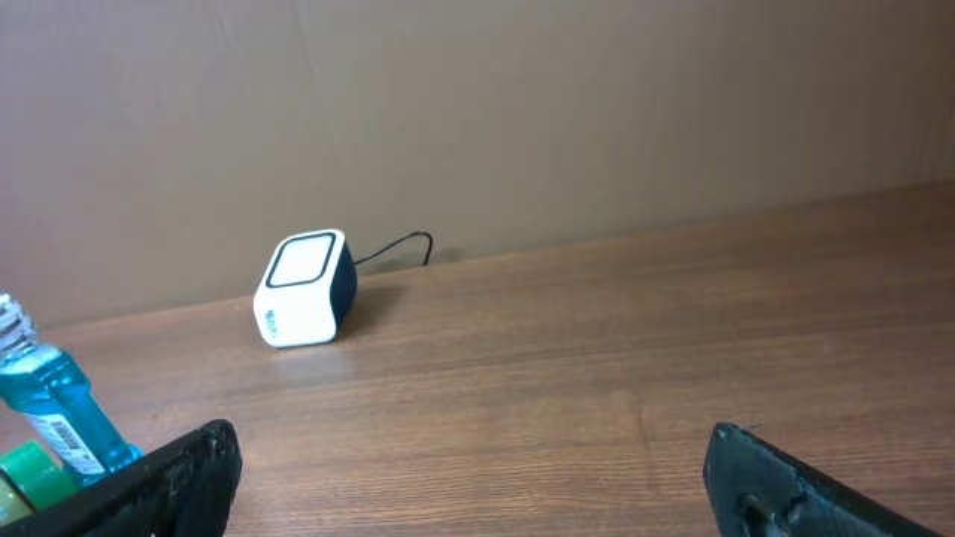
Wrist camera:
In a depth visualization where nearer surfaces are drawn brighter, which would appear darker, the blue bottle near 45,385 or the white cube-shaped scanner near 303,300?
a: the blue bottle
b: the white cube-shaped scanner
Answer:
b
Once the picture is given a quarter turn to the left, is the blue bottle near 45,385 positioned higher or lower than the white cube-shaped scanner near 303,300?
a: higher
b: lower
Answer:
b
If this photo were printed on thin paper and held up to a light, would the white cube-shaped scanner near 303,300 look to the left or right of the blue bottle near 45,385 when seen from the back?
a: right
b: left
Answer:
b
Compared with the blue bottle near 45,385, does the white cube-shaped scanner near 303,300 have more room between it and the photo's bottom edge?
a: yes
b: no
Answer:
a
